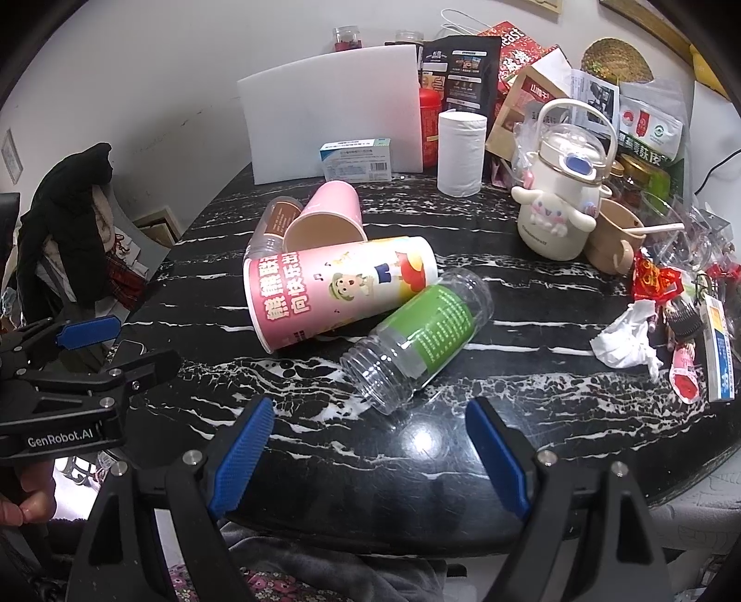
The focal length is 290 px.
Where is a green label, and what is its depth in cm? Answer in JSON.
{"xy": [417, 334], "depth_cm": 19.6}
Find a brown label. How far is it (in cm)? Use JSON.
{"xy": [273, 222], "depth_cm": 31.0}
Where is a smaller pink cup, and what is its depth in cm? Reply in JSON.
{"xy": [327, 218], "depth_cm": 26.6}
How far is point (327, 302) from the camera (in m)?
0.225
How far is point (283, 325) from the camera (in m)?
0.220
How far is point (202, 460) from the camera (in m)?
0.069
